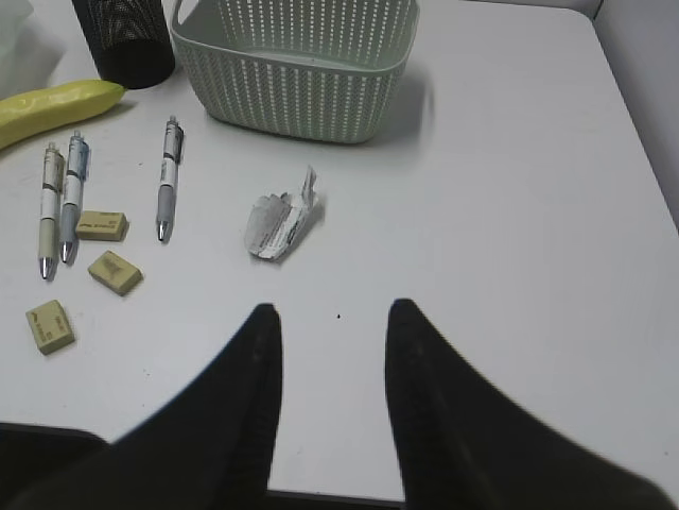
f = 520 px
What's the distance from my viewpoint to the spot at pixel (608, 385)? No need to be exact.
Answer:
352 mm
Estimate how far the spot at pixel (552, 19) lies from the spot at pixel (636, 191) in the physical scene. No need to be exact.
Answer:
277 mm
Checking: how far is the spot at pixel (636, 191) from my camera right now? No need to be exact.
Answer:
462 mm
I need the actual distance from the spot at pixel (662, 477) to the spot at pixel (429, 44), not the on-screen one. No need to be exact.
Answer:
460 mm
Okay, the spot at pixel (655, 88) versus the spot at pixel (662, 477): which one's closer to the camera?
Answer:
the spot at pixel (662, 477)
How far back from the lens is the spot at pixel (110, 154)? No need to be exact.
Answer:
458 mm
